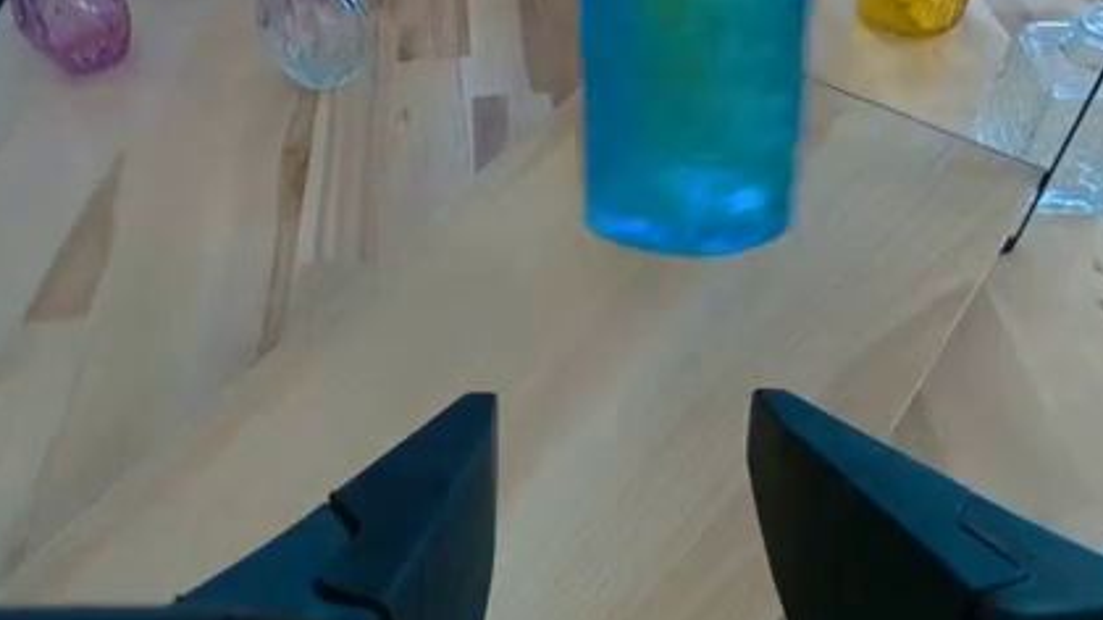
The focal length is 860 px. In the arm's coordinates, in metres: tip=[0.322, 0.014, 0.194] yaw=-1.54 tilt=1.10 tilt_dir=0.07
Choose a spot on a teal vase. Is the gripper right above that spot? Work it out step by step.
Teal vase: pixel (694, 69)
Spot straight below the gripper: below the picture
Gap right in the picture: about 0.024 m
Gap up in the picture: about 0.131 m
Picture right, in the arm's axes = (cos(yaw), sin(yaw)) = (cos(-1.54), sin(-1.54)) = (0.031, -1.000)
Picture up, in the arm's axes = (-sin(yaw), cos(yaw)) = (1.000, 0.031)
Move = gap right * picture right + gap up * picture up = 0.024 * (0.031, -1.000) + 0.131 * (1.000, 0.031) = (0.132, -0.020) m
New position = tip + move = (0.322, 0.014) + (0.132, -0.020) = (0.454, -0.006) m
Length of the move = sqrt(0.132^2 + (-0.020)^2) = 0.134 m
Lined up (within 0.02 m)? 0.134 >= 0.02, so no
